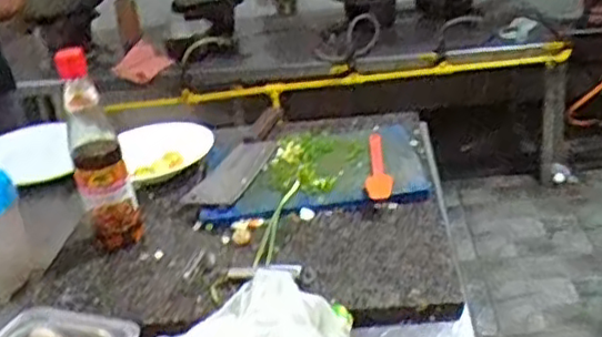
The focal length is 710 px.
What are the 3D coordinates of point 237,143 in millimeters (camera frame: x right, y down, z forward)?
(-114, -45, 1264)

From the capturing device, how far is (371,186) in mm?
1054

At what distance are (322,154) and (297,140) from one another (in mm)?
65

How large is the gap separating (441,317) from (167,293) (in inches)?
13.85

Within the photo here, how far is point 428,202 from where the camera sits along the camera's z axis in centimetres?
104.7

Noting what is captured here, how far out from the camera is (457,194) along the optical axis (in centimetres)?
287.1

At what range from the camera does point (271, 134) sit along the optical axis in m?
1.24

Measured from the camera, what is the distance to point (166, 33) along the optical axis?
2.78 meters

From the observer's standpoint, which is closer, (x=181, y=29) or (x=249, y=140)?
(x=249, y=140)

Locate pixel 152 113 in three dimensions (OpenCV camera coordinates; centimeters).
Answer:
(-58.6, -21.7, 280.5)

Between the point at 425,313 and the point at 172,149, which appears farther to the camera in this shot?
the point at 172,149

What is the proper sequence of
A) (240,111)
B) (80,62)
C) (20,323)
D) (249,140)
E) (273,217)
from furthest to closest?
(240,111) > (249,140) > (273,217) > (80,62) > (20,323)

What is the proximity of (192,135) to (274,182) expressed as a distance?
0.744 feet

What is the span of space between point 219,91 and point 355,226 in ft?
5.49

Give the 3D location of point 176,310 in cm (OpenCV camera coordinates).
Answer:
(-15.8, 18.1, 90.0)

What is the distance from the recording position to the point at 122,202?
1.01 metres

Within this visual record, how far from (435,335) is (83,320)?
405 mm

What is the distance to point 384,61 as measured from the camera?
2.78 m

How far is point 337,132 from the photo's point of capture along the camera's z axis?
1260 mm

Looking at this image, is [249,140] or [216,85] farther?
[216,85]

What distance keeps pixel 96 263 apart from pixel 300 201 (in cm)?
30.8

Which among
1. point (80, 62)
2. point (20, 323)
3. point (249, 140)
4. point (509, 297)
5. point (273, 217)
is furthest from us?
point (509, 297)

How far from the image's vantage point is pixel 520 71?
2.76 metres
